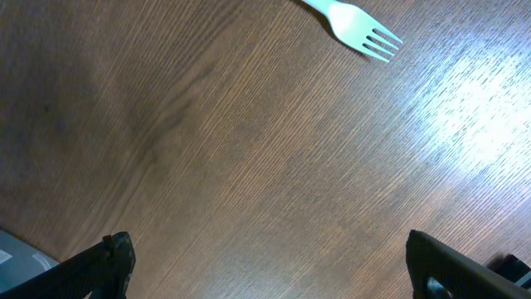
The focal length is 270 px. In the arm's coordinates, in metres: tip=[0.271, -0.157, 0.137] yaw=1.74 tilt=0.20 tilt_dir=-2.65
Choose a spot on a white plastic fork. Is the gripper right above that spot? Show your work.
White plastic fork: at (354, 26)
Spot straight below the gripper: (274, 148)
Gap right in the picture ≈ 0.060 m
Gap up in the picture ≈ 0.099 m
Picture right, in the arm's axes = (cos(yaw), sin(yaw)) = (cos(1.74), sin(1.74)) = (-0.168, 0.986)
Picture up, in the arm's axes = (-sin(yaw), cos(yaw)) = (-0.986, -0.168)
Move = gap right · picture right + gap up · picture up = 0.060 · (-0.168, 0.986) + 0.099 · (-0.986, -0.168) = (-0.108, 0.043) m
Target = tip + move = (0.271, -0.157) + (-0.108, 0.043) = (0.163, -0.114) m
Length of the move = √((-0.108)² + 0.043²) = 0.116 m
Lined up (within 0.02 m)? 0.116 ≥ 0.02, so no
